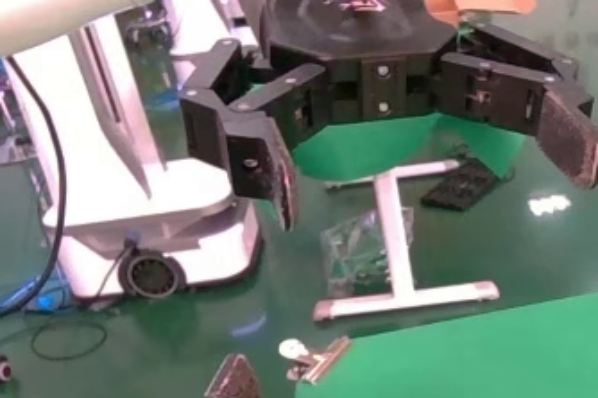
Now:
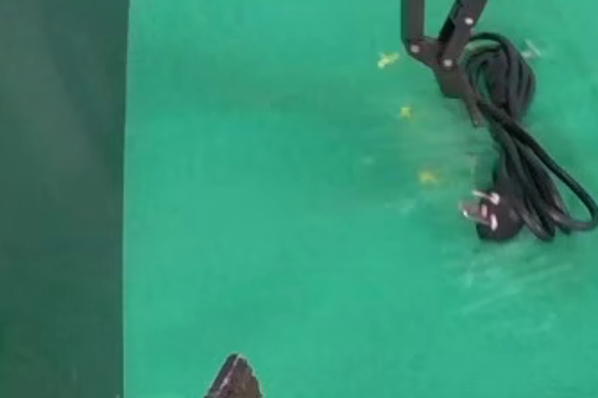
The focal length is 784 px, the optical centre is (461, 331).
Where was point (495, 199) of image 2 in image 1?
out of view
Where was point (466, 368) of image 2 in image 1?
out of view
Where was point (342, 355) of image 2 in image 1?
out of view
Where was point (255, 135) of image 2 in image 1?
out of view
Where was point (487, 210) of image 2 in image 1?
out of view
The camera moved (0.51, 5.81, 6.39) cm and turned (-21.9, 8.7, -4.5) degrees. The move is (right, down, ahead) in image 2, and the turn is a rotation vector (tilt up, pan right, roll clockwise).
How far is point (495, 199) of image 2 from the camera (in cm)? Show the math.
In image 1: out of view, so can't triangulate
Depth ~ 48.3 cm
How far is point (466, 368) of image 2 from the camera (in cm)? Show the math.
In image 1: out of view, so can't triangulate
Depth ~ 43.6 cm
